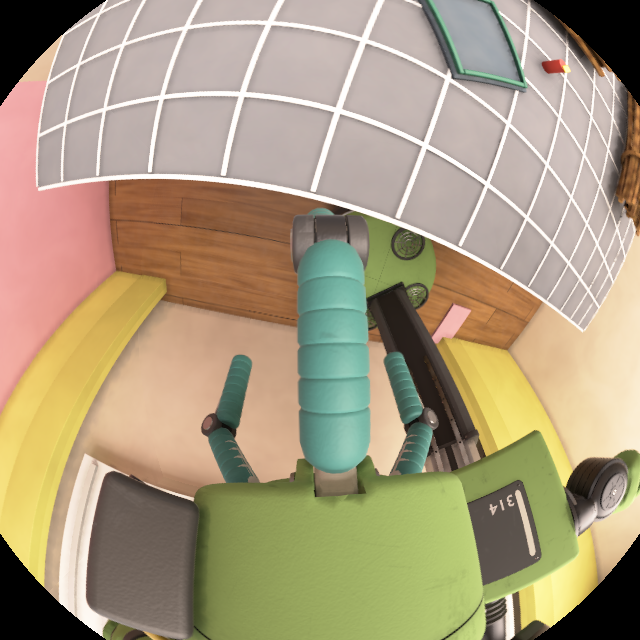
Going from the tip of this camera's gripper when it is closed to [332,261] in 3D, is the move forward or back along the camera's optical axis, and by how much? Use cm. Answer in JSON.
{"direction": "back", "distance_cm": 9.0}

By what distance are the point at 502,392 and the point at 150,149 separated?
69.31 inches

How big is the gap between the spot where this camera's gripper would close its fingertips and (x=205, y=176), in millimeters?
212

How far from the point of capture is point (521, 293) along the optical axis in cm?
120.4

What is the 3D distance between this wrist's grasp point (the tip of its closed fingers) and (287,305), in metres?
1.099

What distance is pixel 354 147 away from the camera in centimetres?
19.2

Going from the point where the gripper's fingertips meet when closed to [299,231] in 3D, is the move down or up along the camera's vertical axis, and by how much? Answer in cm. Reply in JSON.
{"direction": "up", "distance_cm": 2.0}

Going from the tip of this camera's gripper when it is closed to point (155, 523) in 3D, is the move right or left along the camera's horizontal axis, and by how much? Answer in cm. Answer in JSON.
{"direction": "left", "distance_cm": 3.0}

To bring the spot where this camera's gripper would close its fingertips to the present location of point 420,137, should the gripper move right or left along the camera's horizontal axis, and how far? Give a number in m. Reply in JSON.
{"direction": "right", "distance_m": 0.110}

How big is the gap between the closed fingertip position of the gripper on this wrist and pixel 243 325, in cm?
114.0

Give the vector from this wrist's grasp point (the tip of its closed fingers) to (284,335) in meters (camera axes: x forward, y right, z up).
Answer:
(1.095, -0.189, -0.080)

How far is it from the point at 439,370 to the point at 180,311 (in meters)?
1.249

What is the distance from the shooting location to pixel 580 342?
0.867 metres

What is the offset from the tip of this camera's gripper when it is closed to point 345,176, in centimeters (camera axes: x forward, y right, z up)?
(8.1, 2.8, 15.4)

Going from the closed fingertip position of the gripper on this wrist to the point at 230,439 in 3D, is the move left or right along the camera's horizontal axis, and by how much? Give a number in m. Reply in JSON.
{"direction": "left", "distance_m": 0.043}

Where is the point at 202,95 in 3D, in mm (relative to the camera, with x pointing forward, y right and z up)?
(137, -122, 234)

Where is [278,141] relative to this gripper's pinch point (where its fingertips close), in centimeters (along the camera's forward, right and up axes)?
(5.4, -4.2, 18.5)

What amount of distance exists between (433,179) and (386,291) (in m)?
0.696

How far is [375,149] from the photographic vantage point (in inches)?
7.57

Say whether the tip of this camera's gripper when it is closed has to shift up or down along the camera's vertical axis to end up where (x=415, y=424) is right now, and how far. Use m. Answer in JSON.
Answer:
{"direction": "down", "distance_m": 0.053}
